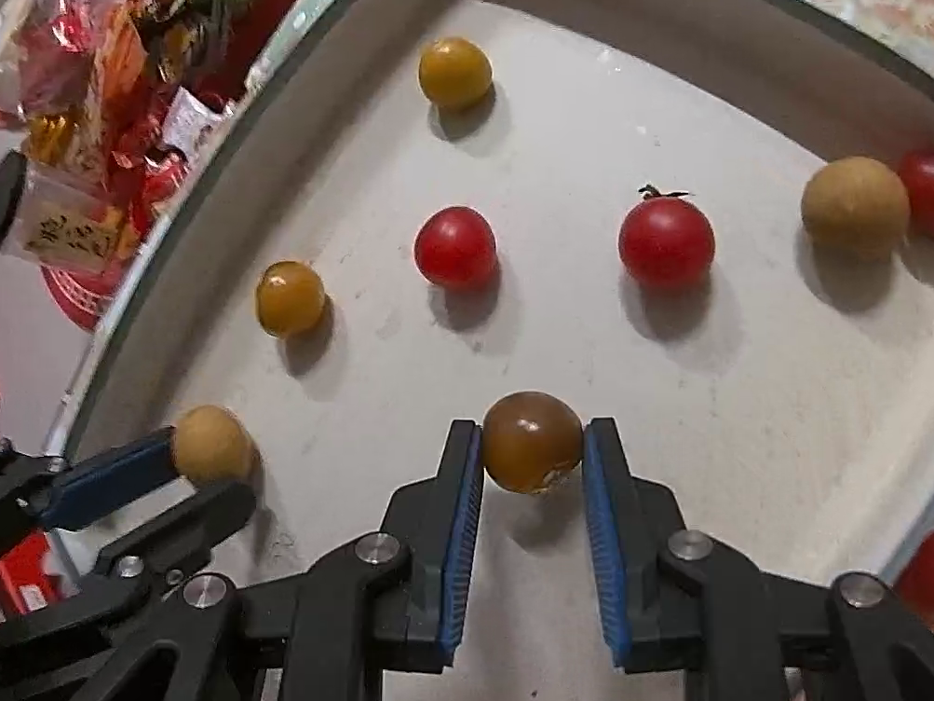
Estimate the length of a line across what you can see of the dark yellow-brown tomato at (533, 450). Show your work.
Physical span ≈ 2.3 cm
Opposite edges: (533, 391), (533, 494)
Apparent span = 494 − 391 = 103 px
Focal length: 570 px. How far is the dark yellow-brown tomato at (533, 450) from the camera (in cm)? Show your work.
Distance from the camera = focal length × physical span ÷ apparent span = 570 × 2.3 ÷ 103 = 12.7 cm
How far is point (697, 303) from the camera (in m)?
0.14
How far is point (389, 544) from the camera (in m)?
0.08
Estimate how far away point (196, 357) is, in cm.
18.5
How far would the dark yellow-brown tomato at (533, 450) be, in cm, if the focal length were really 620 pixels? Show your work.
Distance from the camera = focal length × physical span ÷ apparent span = 620 × 2.3 ÷ 103 = 13.8 cm
